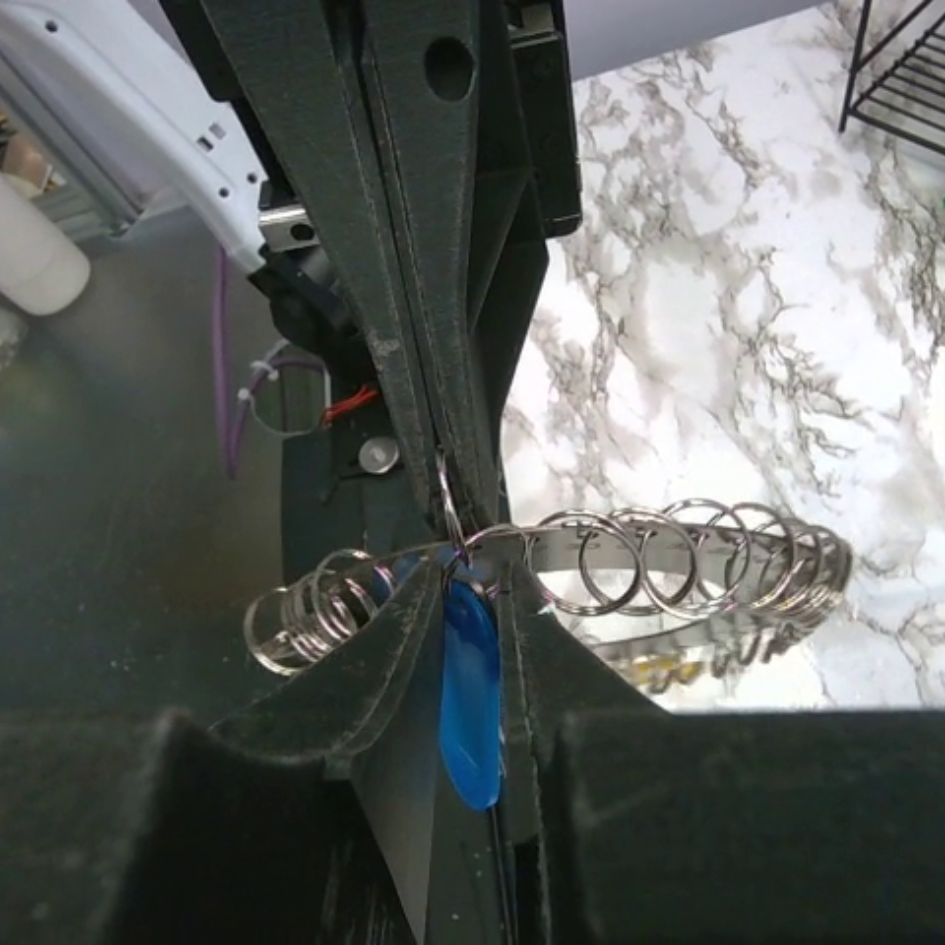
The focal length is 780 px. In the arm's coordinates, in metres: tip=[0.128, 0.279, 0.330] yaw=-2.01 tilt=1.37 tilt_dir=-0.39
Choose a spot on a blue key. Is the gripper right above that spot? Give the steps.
Blue key: pixel (469, 733)
Going straight down, the gripper lands at: (471, 578)
Error right in the picture: about -0.002 m
Error up in the picture: about -0.027 m
Picture right, in the arm's axes = (cos(yaw), sin(yaw)) = (cos(-2.01), sin(-2.01)) = (-0.425, -0.905)
Picture up, in the arm's axes = (-sin(yaw), cos(yaw)) = (0.905, -0.425)
Move = error right * picture right + error up * picture up = -0.002 * (-0.425, -0.905) + (-0.027) * (0.905, -0.425) = (-0.024, 0.013) m
Goal = tip + move = (0.128, 0.279) + (-0.024, 0.013) = (0.104, 0.292) m
Distance to move = sqrt((-0.024)^2 + 0.013^2) = 0.027 m
Lined up (within 0.02 m)? 0.027 >= 0.02, so no
